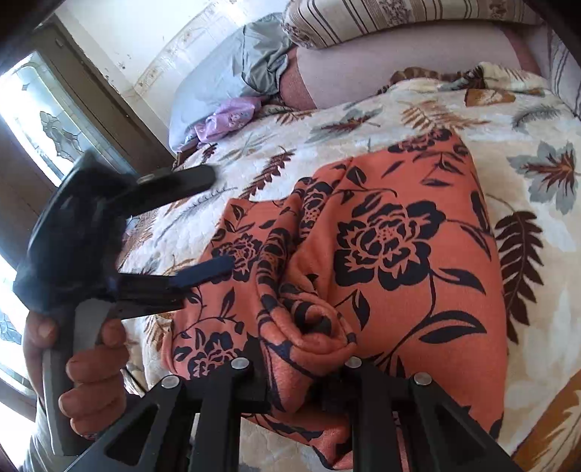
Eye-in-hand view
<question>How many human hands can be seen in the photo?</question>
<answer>One human hand can be seen.</answer>
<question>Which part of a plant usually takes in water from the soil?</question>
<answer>The roots usually take in water from the soil.</answer>
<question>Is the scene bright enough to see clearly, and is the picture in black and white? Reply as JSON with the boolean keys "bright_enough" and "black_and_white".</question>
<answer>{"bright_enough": true, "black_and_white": false}</answer>
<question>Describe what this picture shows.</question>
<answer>A black gripper pinches a reddish-orange cloth with a dark floral pattern on a bed with a leaf-print sheet, while a hand holds a black handle at the left and pillows lie at the back.</answer>
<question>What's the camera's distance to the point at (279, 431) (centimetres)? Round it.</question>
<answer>11</answer>
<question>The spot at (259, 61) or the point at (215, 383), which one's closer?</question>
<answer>point at (215, 383)</answer>
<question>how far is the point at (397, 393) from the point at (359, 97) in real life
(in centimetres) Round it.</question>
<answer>62</answer>
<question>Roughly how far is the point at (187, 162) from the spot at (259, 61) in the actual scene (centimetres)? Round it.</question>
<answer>42</answer>
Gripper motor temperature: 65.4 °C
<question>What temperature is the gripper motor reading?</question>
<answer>The gripper motor is reading 65.4 °C.</answer>
